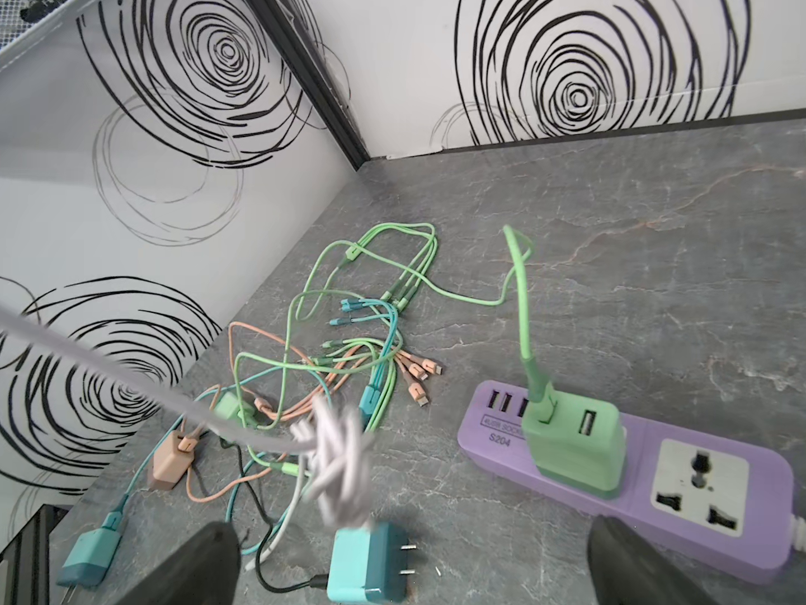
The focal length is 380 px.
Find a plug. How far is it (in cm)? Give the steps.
Pixel: (369, 558)
Opposite edges: (331, 559), (406, 566)
Apparent size = sqrt((406 - 331)^2 + (566 - 559)^2) = 75 px
Real size ≈ 5.0 cm
Distance from the camera = focal length * real size / apparent size = 380 * 5.0 / 75 = 25.3 cm
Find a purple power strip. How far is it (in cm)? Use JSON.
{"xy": [754, 554], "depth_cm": 15.4}
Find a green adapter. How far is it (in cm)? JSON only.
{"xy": [571, 426], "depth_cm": 17.2}
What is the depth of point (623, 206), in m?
0.33
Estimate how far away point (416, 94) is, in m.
0.59
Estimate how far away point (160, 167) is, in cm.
55.6
